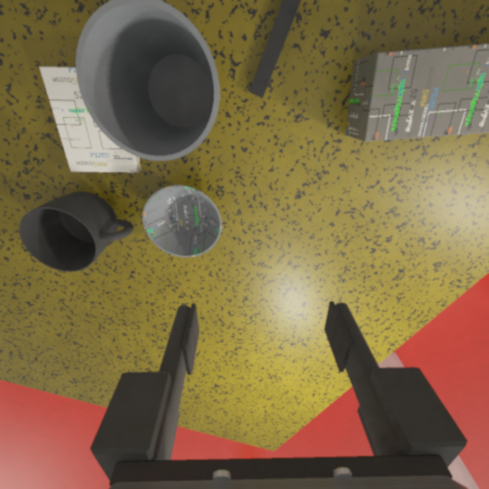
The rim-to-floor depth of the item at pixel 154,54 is 4 inches.
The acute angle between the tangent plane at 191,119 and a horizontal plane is 0 deg.
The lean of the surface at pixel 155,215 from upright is 31 deg.
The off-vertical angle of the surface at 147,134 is 7 deg.
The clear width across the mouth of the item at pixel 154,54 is 4 inches.
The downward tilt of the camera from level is 61 deg.
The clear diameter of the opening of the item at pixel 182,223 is 3 inches.
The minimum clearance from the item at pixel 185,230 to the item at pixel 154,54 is 2 inches.
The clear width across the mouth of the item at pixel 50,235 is 3 inches.
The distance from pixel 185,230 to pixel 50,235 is 7 inches.
